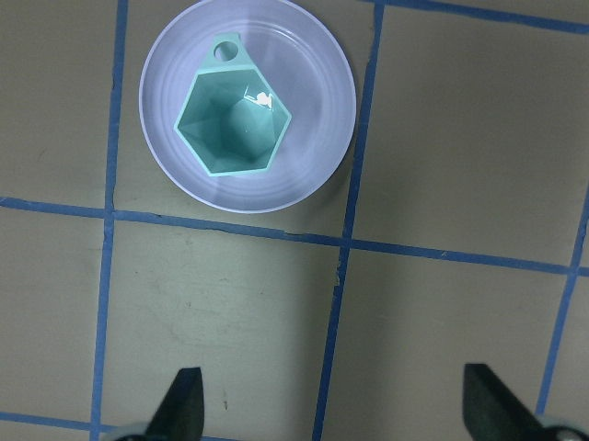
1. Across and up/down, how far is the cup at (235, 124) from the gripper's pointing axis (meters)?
Go 0.075 meters left and 0.123 meters up.
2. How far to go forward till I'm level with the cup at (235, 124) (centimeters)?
It's 27.0 centimeters.
